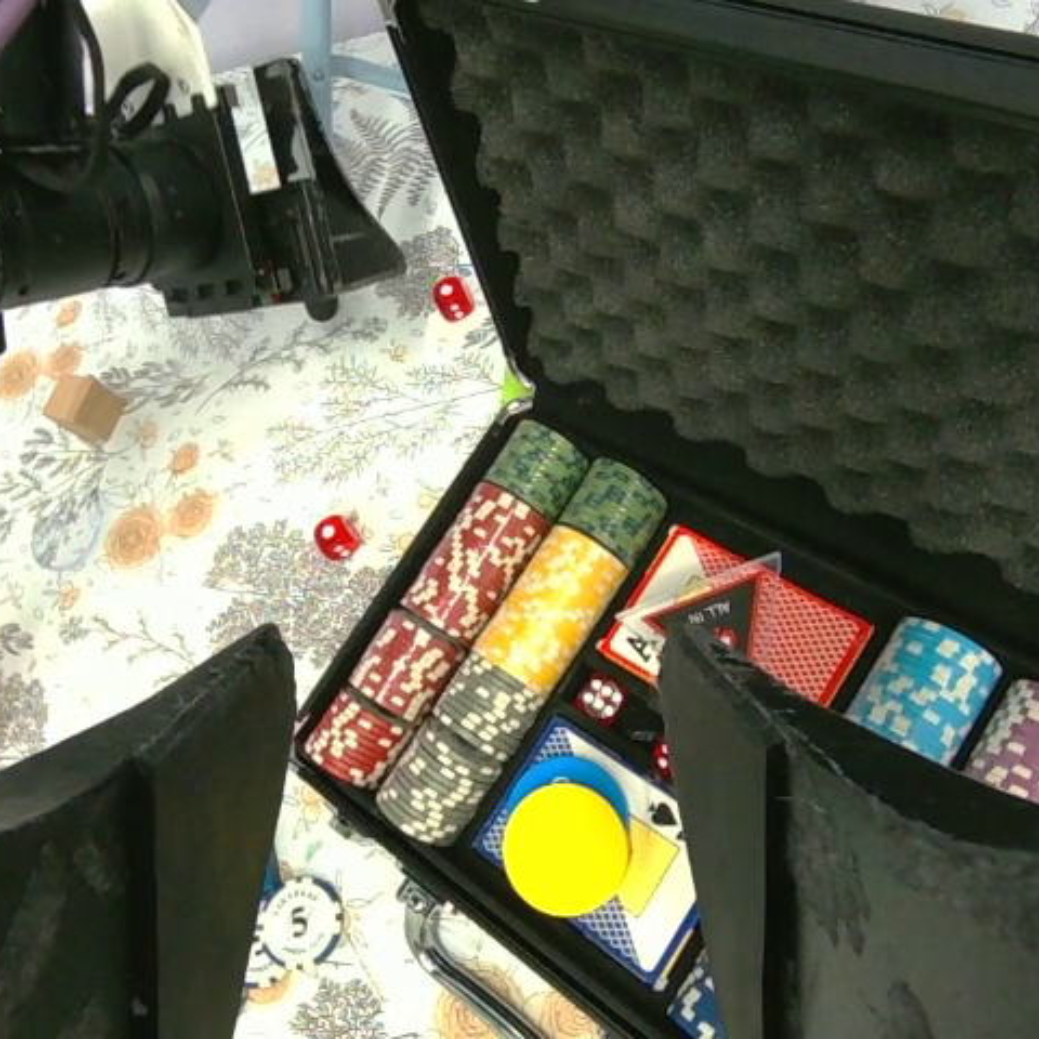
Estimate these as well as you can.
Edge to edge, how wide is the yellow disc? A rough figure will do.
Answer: 5 cm
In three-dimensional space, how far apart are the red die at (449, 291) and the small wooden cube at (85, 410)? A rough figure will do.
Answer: 24 cm
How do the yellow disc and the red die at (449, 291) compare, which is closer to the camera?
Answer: the yellow disc
